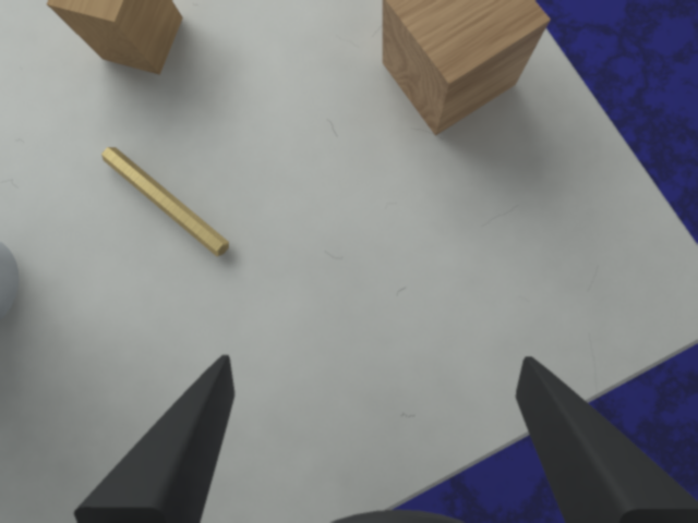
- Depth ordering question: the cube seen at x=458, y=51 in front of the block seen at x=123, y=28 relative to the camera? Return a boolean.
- True
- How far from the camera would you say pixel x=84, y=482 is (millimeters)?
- 198 mm.
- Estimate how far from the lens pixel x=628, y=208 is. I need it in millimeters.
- 200 mm.
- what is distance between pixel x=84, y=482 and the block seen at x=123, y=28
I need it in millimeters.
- 196 mm.
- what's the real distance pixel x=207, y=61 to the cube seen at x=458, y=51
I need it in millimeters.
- 127 mm.
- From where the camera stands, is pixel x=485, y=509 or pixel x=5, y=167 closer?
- Pixel x=5, y=167.
